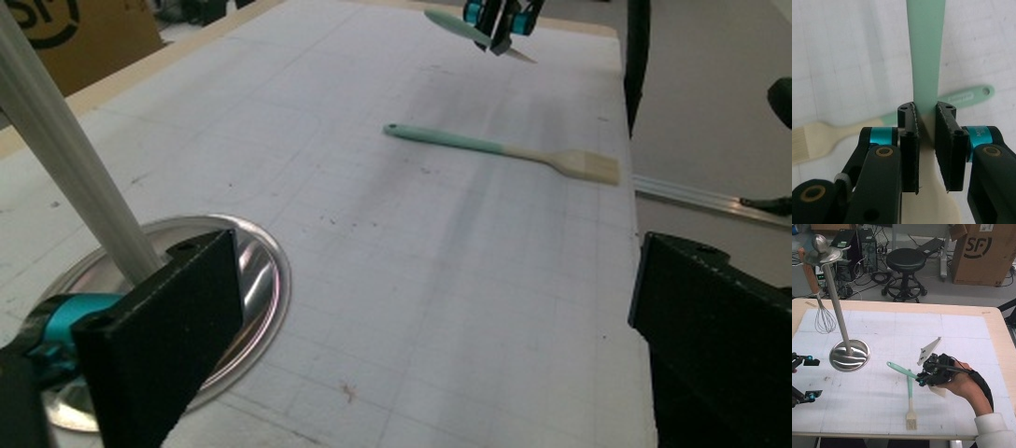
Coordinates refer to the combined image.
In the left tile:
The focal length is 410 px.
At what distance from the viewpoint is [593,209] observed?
30.4cm

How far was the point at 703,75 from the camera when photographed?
1906 mm

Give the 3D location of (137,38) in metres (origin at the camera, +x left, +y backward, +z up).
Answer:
(1.009, -1.565, 0.722)

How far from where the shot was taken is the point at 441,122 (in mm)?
390

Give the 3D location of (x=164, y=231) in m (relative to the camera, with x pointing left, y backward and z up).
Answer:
(0.158, -0.276, -0.006)

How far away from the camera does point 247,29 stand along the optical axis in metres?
0.56

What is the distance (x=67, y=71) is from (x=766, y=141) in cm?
251.8

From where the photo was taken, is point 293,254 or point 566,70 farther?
point 566,70

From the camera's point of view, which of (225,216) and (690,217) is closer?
(225,216)

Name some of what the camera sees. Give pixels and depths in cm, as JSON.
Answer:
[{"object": "brush", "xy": [505, 147], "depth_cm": 35.2}]

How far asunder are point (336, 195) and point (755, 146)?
180.8cm

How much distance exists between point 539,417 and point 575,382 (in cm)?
2.9

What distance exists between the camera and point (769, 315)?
0.06m

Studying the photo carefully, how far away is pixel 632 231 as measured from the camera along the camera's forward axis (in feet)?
0.94

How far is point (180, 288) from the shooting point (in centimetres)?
7.3

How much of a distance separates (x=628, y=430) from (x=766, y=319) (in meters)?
0.17

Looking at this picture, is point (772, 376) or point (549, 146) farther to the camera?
point (549, 146)

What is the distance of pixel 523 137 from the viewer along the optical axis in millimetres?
373
